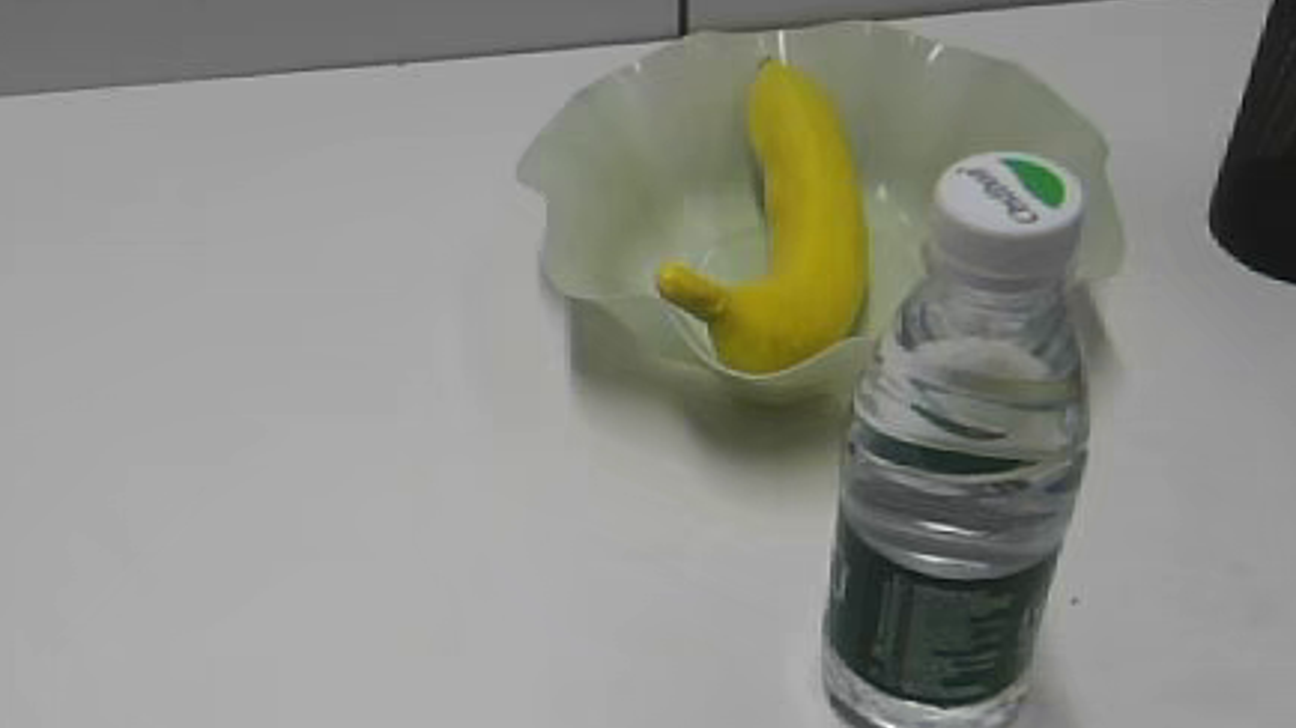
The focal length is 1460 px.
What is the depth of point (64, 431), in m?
0.527
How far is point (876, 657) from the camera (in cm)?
38.6
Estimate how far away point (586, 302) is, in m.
0.512
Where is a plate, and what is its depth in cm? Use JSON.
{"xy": [619, 162], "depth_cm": 57.1}
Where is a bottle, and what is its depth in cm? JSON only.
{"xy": [948, 490], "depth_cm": 34.1}
